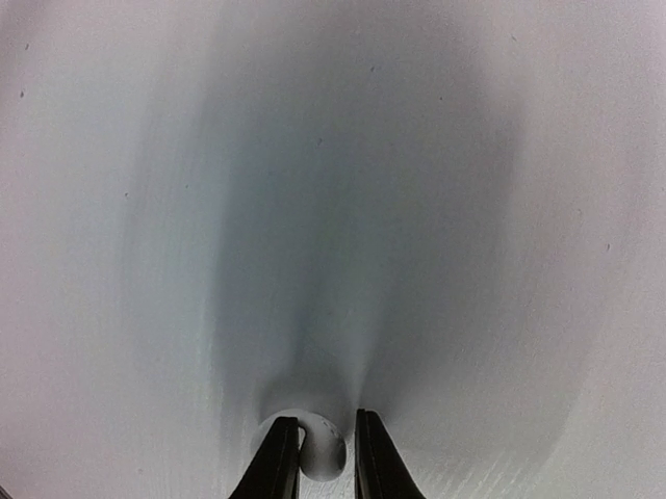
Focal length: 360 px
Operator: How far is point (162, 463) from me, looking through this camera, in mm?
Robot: 115
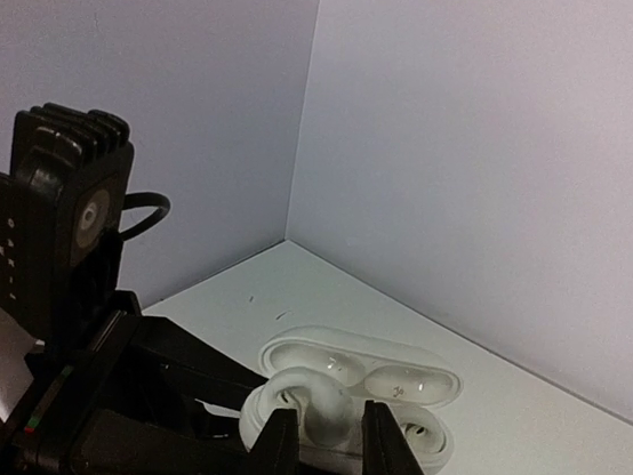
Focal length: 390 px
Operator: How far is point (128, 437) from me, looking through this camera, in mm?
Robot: 91
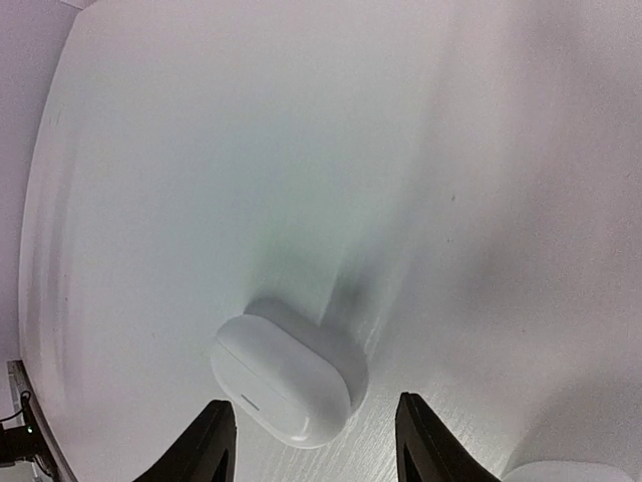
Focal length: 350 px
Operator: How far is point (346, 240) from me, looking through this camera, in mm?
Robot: 130
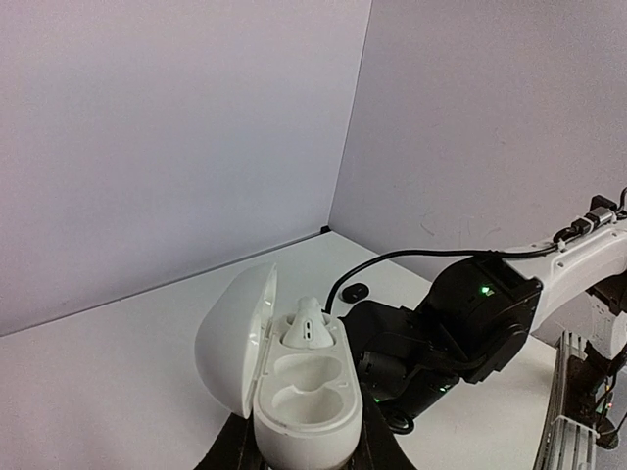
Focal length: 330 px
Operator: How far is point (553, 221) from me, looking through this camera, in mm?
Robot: 606
